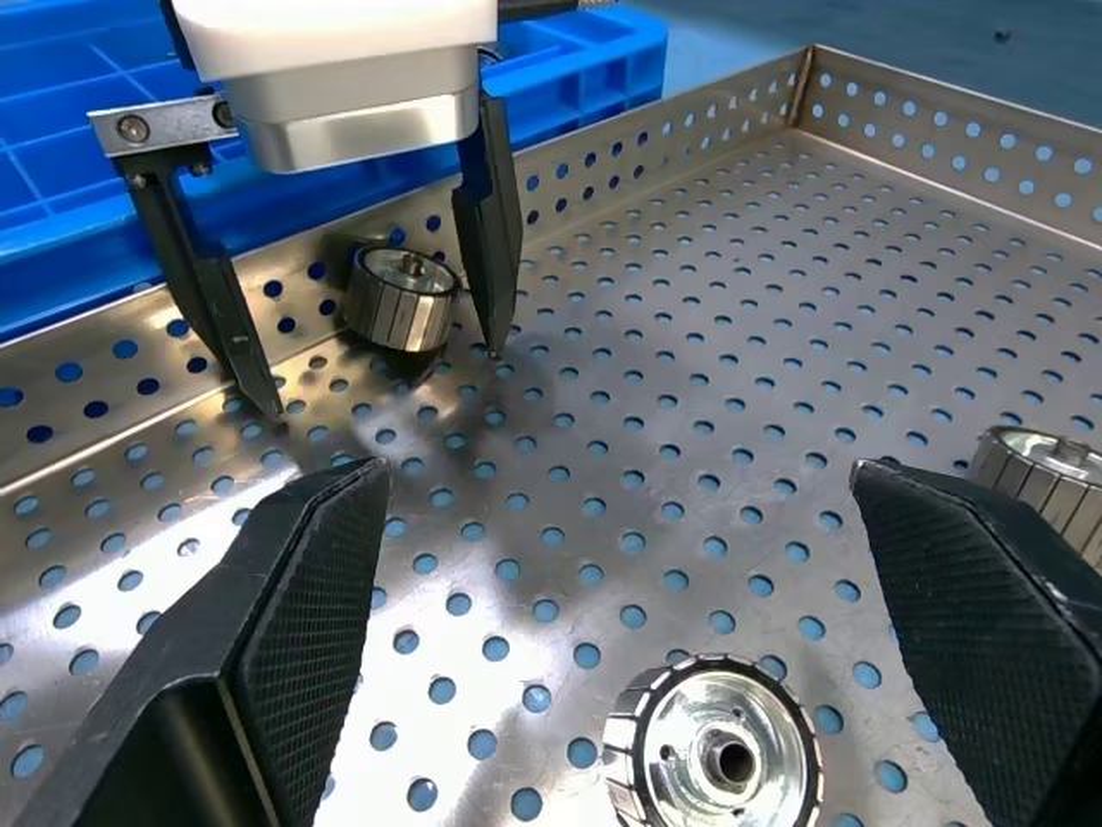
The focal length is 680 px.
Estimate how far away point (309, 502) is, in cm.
7.7
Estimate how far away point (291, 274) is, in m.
0.218
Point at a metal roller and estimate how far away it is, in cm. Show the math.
Location: (400, 300)
Opposite edges: (348, 287), (452, 312)
Size in the image = sqrt((452 - 348)^2 + (312 - 287)^2) = 107 px
Actual size ≈ 3.5 cm
Distance from the camera = focal length * actual size / size in the image = 680 * 3.5 / 107 = 22.2 cm
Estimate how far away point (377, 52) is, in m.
0.111
